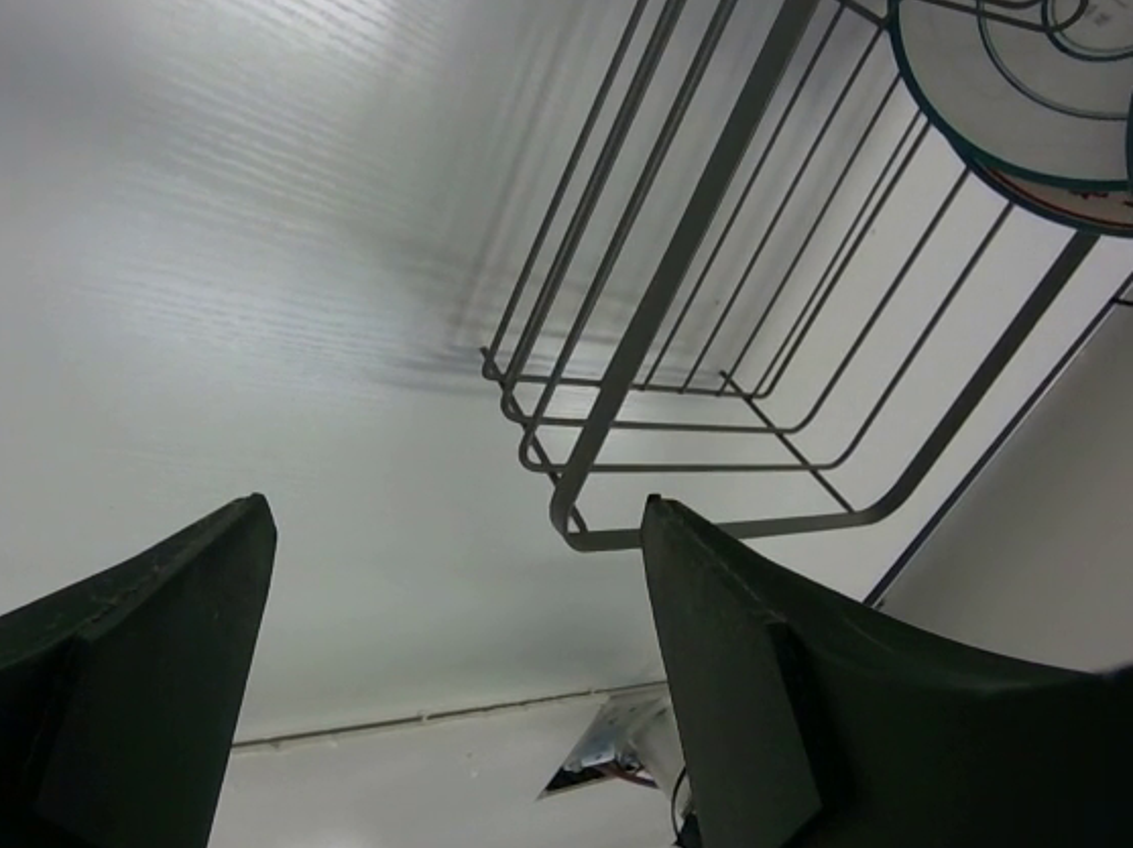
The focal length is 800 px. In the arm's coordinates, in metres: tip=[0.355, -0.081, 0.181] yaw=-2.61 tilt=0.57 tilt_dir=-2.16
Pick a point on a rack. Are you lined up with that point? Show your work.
Rack: pixel (686, 251)
Spot straight below the gripper: (213, 209)
Gap right in the picture ~ 0.109 m
Gap up in the picture ~ 0.003 m
Picture right, in the arm's axes = (cos(yaw), sin(yaw)) = (cos(-2.61), sin(-2.61)) = (-0.862, -0.507)
Picture up, in the arm's axes = (-sin(yaw), cos(yaw)) = (0.507, -0.862)
Move = gap right * picture right + gap up * picture up = 0.109 * (-0.862, -0.507) + 0.003 * (0.507, -0.862) = (-0.092, -0.058) m
Goal = tip + move = (0.355, -0.081) + (-0.092, -0.058) = (0.263, -0.139) m
Length of the move = sqrt((-0.092)**2 + (-0.058)**2) = 0.109 m
Lined up (within 0.02 m)? 0.109 >= 0.02, so no
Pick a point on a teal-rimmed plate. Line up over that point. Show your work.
Teal-rimmed plate: pixel (1032, 66)
Spot straight below the gripper: (213, 209)
Gap right in the picture ~ 0.314 m
Gap up in the picture ~ 0.027 m
Picture right, in the arm's axes = (cos(yaw), sin(yaw)) = (cos(-2.61), sin(-2.61)) = (-0.862, -0.507)
Picture up, in the arm's axes = (-sin(yaw), cos(yaw)) = (0.507, -0.862)
Move = gap right * picture right + gap up * picture up = 0.314 * (-0.862, -0.507) + 0.027 * (0.507, -0.862) = (-0.257, -0.182) m
Goal = tip + move = (0.355, -0.081) + (-0.257, -0.182) = (0.098, -0.263) m
Length of the move = sqrt((-0.257)**2 + (-0.182)**2) = 0.315 m
Lined up before moving (within 0.02 m)? 0.315 >= 0.02, so no
